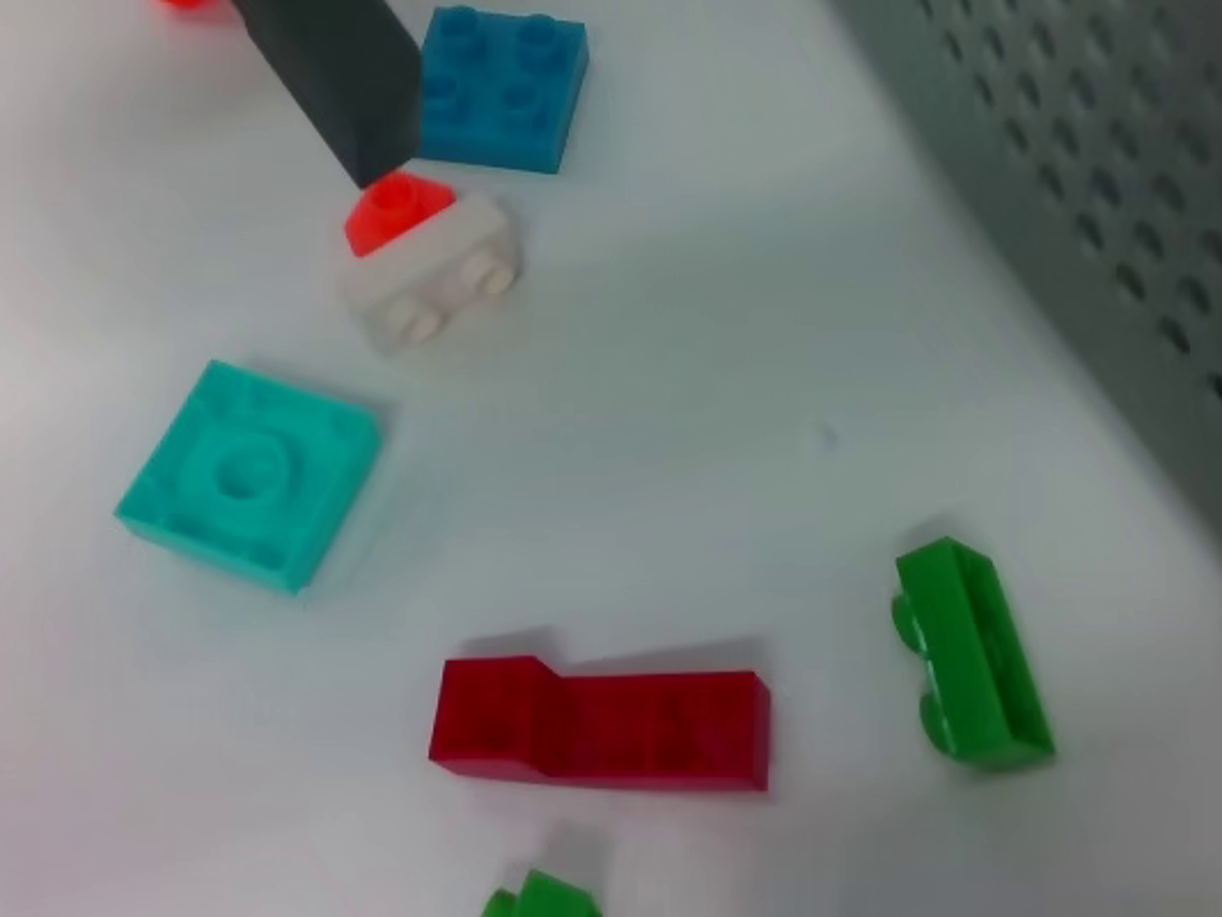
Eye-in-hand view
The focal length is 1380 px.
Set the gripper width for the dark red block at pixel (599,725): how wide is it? Roughly 0.6 inches.
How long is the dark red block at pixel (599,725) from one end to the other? It's 2.0 inches long.
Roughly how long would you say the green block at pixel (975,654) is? Maybe 1.3 inches.
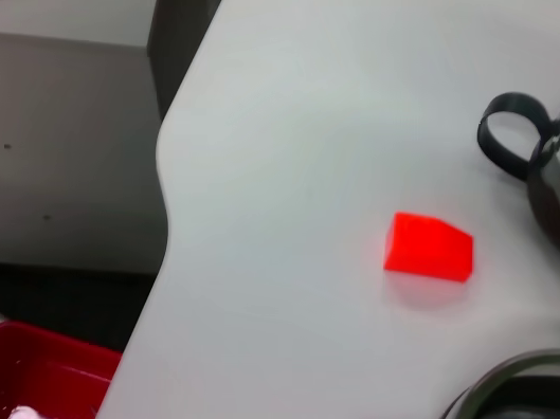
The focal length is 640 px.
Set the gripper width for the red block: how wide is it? Roughly 1.3 inches.
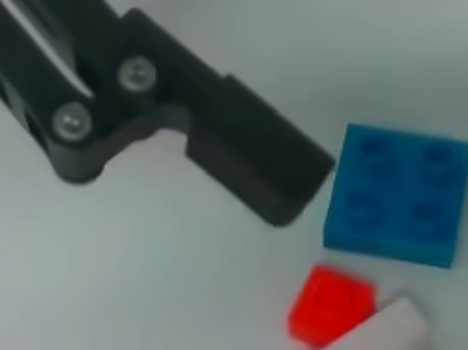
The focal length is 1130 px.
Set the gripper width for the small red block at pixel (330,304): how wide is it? Roughly 0.6 inches.
